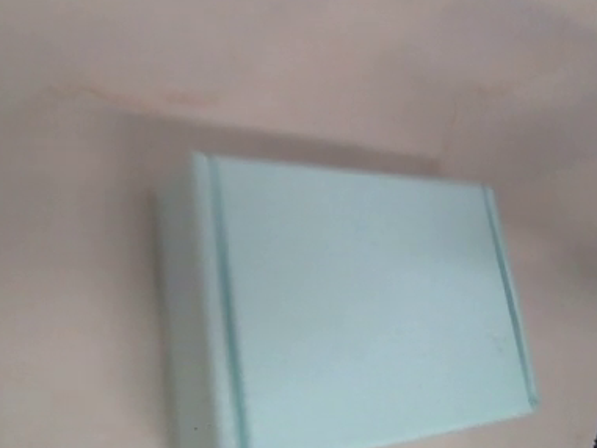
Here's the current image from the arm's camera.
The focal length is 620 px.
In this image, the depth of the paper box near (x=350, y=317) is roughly 21.9 cm.
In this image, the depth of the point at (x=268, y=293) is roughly 20.3 cm.
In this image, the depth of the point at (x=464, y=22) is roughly 39.5 cm.
